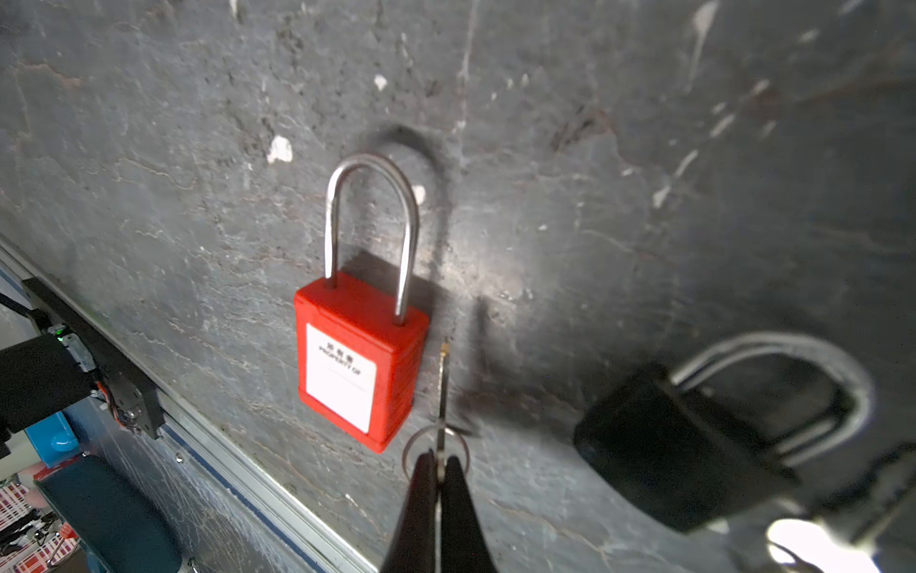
If a scanner moves across this frame left to right, which of the red padlock at <359, 357> or the black padlock at <685, 447> gets scanned earlier?
A: the black padlock B: the red padlock
-> B: the red padlock
If I exchange the positions of the black padlock at <685, 447> and the red padlock at <359, 357>, which way does the black padlock at <685, 447> travel in this photo, right or left?
A: left B: right
-> A: left
